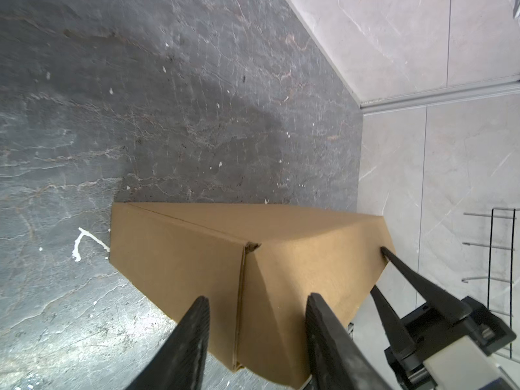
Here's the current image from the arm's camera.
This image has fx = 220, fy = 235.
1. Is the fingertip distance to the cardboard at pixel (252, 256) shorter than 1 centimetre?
No
